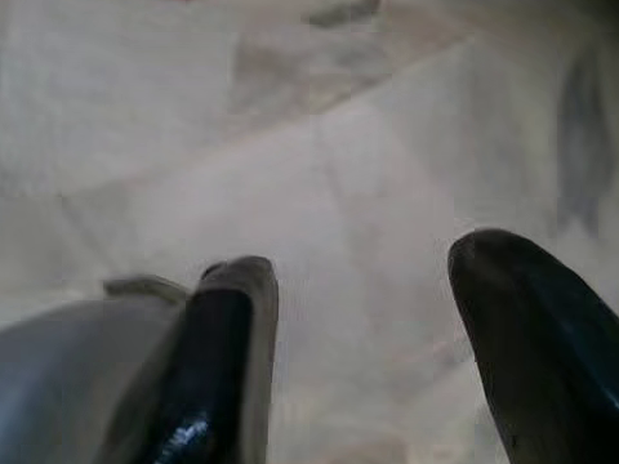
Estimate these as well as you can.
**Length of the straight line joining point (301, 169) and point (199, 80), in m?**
Approximately 0.17 m.

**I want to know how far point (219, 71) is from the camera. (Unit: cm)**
Approximately 65 cm.

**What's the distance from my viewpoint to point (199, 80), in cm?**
Approximately 65 cm.

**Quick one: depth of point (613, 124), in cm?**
Approximately 79 cm.

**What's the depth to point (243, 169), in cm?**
Approximately 64 cm.

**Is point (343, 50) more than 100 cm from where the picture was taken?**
No.

